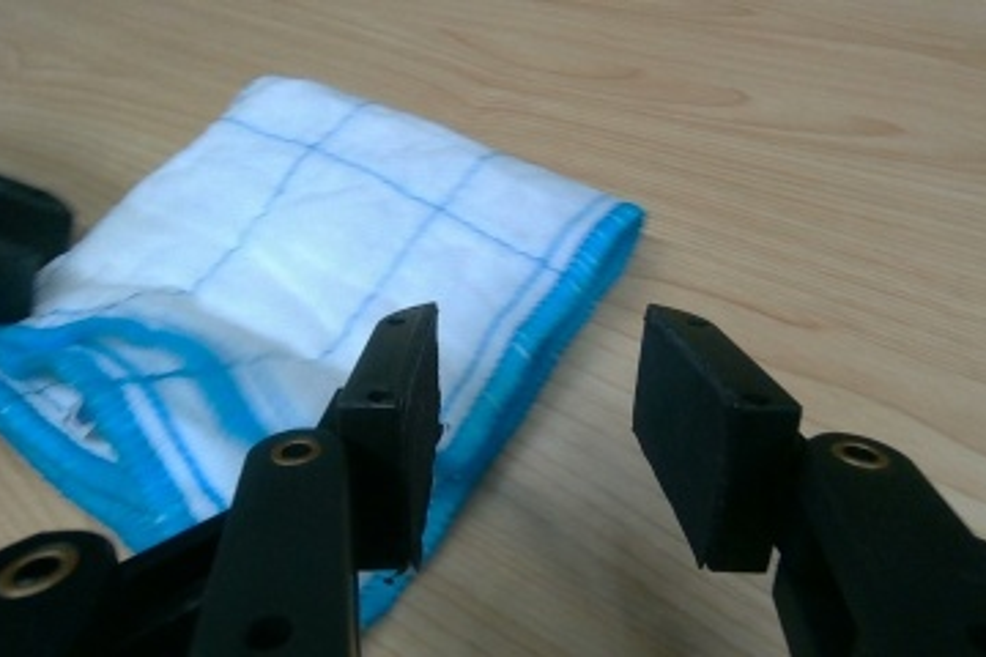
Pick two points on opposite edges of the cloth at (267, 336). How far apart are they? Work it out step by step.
Real size ≈ 13.4 cm
Edges: (127, 544), (415, 118)
Apparent size = √((415 − 127)² + (544 − 118)²) = 514 px
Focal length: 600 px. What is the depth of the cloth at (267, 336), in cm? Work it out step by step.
Distance from the camera = focal length × real size / apparent size = 600 × 13.4 / 514 = 15.6 cm
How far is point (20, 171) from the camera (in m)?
0.241
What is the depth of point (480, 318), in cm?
14.5
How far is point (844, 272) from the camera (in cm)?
16.4
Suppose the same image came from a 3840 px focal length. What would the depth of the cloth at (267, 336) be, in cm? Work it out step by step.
Distance from the camera = focal length × real size / apparent size = 3840 × 13.4 / 514 = 100.1 cm
